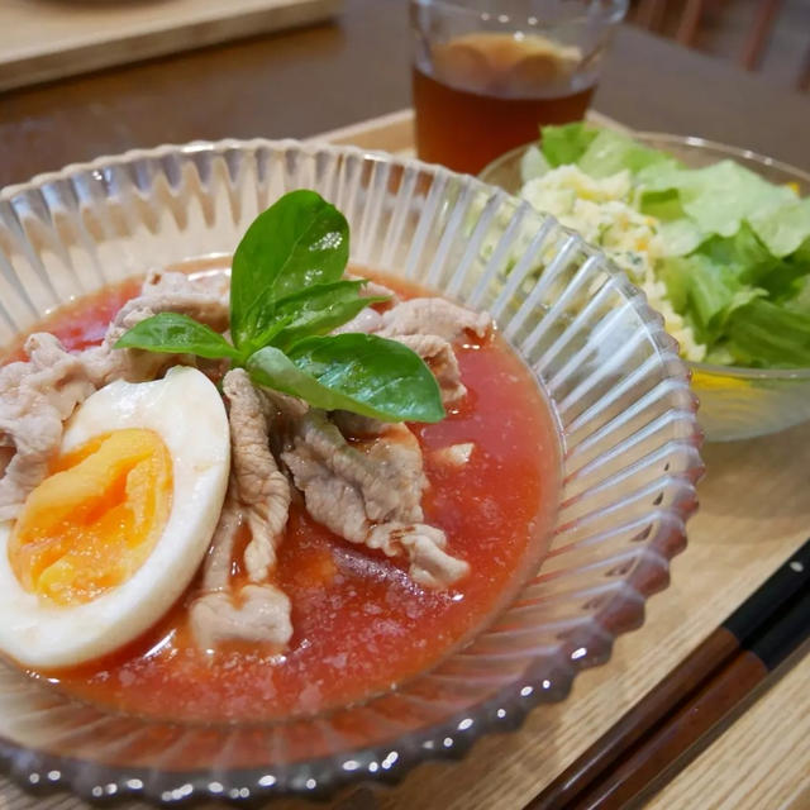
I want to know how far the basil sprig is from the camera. about 0.296 metres
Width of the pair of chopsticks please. about 0.019 metres
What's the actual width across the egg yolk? about 0.029 metres
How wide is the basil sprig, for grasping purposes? about 0.062 metres
